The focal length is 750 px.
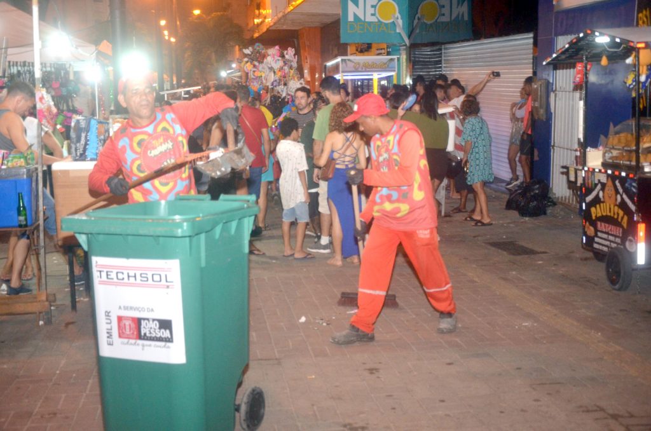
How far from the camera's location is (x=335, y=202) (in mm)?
8297

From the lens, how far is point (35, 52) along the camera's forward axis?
666 centimetres

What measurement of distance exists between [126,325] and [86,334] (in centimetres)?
300

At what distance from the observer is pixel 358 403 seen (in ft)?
16.0

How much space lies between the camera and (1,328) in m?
6.71

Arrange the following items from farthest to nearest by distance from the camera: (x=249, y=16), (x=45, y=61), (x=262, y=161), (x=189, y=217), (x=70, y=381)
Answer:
(x=249, y=16) → (x=45, y=61) → (x=262, y=161) → (x=70, y=381) → (x=189, y=217)

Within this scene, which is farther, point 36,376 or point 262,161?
point 262,161

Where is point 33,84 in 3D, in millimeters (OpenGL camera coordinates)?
(-6508, 2925, -16656)

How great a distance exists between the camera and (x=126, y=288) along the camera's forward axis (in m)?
3.73

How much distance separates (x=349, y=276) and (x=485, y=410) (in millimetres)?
3663

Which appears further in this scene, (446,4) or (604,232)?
(446,4)

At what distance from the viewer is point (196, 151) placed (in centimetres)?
962

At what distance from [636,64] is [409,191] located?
2.92m

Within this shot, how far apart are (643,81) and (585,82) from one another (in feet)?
2.25

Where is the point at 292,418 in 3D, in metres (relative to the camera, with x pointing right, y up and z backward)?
(-0.21, -1.27, -4.66)

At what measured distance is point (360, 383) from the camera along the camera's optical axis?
521 centimetres

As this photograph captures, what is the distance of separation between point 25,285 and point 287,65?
33.9 feet

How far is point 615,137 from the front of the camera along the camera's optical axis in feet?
25.3

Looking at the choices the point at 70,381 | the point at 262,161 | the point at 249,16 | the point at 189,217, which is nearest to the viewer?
the point at 189,217

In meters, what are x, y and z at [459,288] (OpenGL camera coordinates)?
(1.38, -0.76, -7.70)

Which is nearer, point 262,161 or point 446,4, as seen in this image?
point 262,161

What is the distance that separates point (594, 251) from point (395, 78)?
1130 centimetres

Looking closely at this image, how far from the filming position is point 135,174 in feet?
16.6
